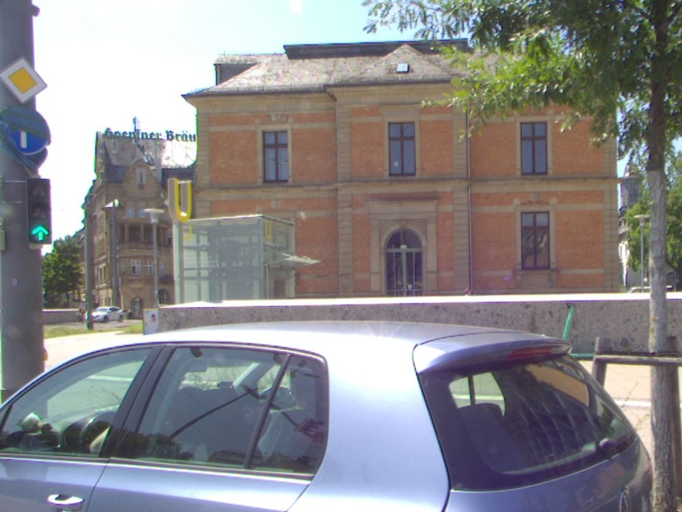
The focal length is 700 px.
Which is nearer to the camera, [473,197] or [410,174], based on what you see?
[473,197]

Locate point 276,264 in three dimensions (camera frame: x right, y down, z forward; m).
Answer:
(-2.24, 0.30, 25.46)

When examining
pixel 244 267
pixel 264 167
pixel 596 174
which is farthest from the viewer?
pixel 264 167

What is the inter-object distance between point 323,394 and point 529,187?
30402mm

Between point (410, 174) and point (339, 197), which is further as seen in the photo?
point (410, 174)

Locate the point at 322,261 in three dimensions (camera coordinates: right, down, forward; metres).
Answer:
(-0.81, 0.28, 33.93)

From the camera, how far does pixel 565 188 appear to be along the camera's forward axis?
1257 inches

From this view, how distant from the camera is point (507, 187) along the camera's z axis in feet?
106

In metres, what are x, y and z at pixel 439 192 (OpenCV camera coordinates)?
(4.57, -2.78, 32.31)

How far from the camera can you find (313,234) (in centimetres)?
3412

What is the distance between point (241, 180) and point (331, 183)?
171 inches

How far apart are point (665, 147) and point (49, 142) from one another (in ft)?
26.3

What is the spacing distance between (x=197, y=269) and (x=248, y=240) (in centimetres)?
216

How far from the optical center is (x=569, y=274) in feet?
104

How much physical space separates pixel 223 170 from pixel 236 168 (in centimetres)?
67

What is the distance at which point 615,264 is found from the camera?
102 feet

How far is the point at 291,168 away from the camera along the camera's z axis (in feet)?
113

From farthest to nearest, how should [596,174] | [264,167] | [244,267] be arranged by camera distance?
[264,167] → [596,174] → [244,267]

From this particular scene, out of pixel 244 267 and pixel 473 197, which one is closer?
pixel 244 267

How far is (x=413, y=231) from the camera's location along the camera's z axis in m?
32.5

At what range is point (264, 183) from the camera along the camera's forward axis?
114 ft

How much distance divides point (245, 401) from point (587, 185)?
3017 cm

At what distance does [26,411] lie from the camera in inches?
127
